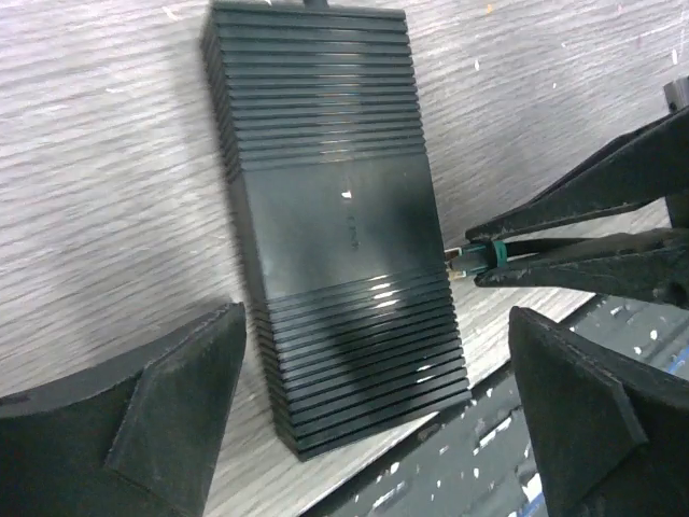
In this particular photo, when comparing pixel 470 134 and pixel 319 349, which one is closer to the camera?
pixel 319 349

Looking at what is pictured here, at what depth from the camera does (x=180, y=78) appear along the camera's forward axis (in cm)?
15.8

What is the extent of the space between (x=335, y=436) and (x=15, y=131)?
129 millimetres

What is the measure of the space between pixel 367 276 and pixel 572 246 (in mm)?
84

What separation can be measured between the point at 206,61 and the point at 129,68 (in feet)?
0.08

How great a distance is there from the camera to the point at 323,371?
0.479ft

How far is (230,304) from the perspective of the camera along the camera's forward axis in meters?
0.15

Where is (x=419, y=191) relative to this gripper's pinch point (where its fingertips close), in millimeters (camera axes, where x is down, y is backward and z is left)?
(-42, -12, -16)

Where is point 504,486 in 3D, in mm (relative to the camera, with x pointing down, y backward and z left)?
(102, -200, -71)

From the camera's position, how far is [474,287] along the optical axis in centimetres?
20.0

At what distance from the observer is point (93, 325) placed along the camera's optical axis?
0.14 m

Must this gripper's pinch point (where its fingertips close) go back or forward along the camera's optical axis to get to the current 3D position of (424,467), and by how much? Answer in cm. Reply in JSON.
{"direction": "forward", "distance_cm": 3.7}

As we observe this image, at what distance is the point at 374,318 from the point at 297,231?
0.04m

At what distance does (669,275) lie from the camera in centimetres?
12.3

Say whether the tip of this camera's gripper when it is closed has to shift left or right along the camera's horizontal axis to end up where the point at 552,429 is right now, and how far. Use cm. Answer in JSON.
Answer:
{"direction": "right", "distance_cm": 4.0}

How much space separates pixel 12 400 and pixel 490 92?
203mm

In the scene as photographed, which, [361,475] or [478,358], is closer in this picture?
[361,475]

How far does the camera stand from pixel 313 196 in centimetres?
14.7

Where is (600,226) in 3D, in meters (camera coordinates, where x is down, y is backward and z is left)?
(-0.017, -0.233, -0.135)

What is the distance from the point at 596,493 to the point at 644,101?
0.818 ft

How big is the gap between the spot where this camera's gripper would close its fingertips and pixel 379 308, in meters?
0.005

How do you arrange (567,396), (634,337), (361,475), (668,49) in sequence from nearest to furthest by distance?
(567,396) → (361,475) → (634,337) → (668,49)

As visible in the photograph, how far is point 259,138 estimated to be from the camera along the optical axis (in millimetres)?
142

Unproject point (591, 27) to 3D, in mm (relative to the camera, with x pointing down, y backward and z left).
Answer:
(-124, -238, -133)

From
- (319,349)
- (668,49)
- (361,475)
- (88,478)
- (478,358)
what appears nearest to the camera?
(88,478)

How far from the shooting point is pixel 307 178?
147 millimetres

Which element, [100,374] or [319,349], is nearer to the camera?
[100,374]
